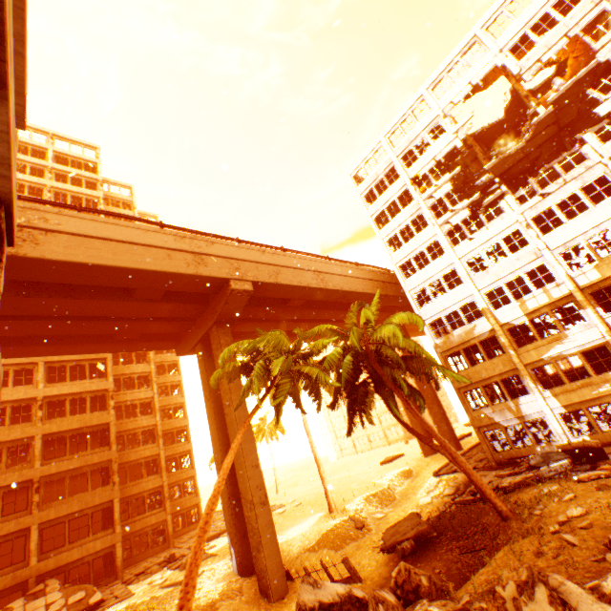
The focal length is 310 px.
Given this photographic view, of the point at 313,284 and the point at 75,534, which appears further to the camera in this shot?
the point at 75,534

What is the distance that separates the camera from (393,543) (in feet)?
53.4

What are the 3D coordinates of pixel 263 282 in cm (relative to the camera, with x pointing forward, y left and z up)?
(2188, 297, 167)

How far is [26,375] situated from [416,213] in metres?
38.4

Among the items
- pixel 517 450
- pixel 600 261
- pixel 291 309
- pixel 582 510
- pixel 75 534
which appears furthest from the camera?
pixel 75 534

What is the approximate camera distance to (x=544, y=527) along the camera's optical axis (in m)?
9.79

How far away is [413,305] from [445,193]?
32.3ft

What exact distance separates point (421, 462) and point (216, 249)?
30163mm

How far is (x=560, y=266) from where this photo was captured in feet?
64.2

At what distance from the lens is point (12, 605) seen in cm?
1814

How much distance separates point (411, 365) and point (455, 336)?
9.39 meters

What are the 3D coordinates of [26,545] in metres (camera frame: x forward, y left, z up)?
(20.72, 18.94, -16.28)

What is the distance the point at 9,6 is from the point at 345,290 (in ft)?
83.3

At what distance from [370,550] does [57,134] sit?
5391 centimetres

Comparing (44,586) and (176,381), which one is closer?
(44,586)

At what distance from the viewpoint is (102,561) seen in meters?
32.7

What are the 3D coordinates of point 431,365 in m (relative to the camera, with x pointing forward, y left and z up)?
(17.58, -7.22, -3.43)

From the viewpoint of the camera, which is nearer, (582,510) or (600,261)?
(582,510)

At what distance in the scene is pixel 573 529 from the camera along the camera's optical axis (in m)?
8.21

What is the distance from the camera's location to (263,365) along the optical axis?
13281 mm

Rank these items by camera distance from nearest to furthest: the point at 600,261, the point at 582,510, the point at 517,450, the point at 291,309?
the point at 582,510
the point at 600,261
the point at 517,450
the point at 291,309

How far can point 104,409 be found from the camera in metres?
29.7

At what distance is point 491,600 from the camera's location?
5.32 metres
